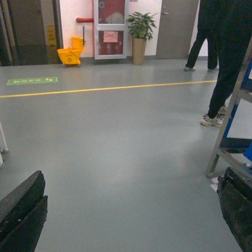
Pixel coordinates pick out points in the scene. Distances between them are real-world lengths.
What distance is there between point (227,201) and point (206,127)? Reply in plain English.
It's about 8.0 feet.

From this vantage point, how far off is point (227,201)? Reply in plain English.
0.3 feet, roughly.

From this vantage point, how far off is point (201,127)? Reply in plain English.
I'd estimate 7.8 feet.

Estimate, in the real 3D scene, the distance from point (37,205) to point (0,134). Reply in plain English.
The distance is about 6.0 feet.

